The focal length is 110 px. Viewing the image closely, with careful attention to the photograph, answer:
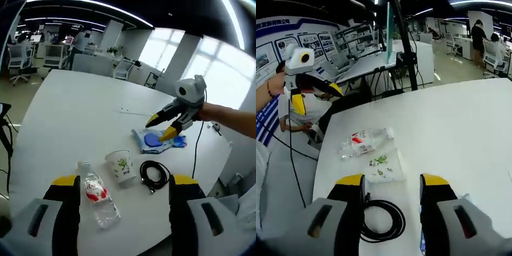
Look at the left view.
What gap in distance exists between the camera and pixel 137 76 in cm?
341.1

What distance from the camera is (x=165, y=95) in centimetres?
137.9

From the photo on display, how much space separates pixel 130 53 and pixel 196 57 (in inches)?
134.82

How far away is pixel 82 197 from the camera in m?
0.215

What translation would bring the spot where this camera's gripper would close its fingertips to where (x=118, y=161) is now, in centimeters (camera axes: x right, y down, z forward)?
(-1.9, 3.7, 15.5)

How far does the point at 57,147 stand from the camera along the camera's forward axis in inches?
11.21

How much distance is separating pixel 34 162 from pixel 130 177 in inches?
10.36

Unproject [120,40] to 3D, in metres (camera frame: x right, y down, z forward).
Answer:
(-0.388, -4.842, 4.802)

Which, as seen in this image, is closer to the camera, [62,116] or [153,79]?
[62,116]

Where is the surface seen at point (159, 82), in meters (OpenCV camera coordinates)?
(0.529, -0.743, 1.702)

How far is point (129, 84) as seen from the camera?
107.0 cm

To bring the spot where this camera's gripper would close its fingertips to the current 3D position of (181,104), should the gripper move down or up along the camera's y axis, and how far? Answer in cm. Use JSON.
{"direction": "up", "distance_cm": 11.6}

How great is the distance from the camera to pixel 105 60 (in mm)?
1023

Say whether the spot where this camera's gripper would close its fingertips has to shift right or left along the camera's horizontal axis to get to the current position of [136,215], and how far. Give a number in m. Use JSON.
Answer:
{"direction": "right", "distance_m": 0.030}

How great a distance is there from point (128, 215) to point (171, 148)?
38.9 cm

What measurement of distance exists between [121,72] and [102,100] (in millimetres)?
2236

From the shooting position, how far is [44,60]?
158.7 cm

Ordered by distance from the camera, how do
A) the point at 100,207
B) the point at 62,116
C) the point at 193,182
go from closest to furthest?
the point at 193,182, the point at 100,207, the point at 62,116

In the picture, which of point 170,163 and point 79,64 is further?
point 79,64

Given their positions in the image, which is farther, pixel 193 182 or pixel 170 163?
pixel 170 163

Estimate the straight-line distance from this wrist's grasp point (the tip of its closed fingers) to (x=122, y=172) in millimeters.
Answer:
153

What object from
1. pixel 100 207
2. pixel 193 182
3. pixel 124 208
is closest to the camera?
pixel 193 182

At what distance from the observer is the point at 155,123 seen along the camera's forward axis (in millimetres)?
313

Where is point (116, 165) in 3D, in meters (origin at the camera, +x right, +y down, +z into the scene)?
(-0.030, 0.096, 0.276)

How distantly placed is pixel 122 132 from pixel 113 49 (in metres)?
3.516

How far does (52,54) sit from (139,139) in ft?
8.449

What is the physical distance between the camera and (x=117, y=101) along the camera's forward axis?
0.672m
